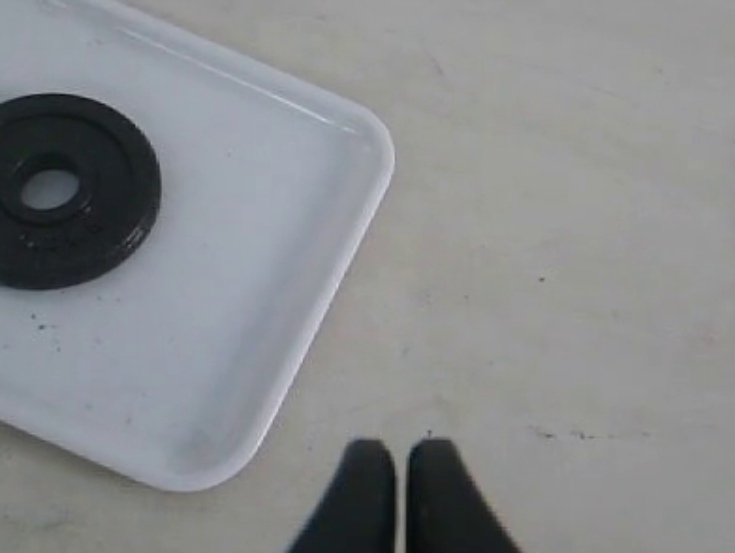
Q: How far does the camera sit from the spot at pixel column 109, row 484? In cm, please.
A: 36.4 cm
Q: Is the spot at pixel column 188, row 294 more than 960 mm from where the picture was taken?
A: no
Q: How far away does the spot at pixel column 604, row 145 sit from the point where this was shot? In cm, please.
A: 45.0 cm
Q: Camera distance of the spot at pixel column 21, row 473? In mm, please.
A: 363 mm
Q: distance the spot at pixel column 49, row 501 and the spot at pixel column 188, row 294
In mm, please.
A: 96 mm
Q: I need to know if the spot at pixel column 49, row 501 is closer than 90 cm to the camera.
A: yes
